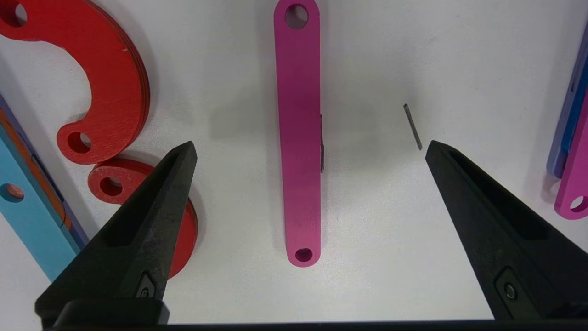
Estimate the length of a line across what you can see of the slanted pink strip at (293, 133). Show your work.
True span ≈ 1.8 cm
Edge pixels: (279, 134), (321, 133)
Apparent span = √((321 − 279)² + (134 − 133)²) = 42 px
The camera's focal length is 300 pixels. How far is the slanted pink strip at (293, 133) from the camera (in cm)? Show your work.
Distance = focal length × true span / apparent span = 300 × 1.8 / 42 = 12.9 cm
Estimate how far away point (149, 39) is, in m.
0.119
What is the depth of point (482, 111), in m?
0.137
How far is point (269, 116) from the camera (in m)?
0.134
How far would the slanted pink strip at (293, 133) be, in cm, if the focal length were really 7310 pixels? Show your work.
Distance = focal length × true span / apparent span = 7310 × 1.8 / 42 = 313.3 cm
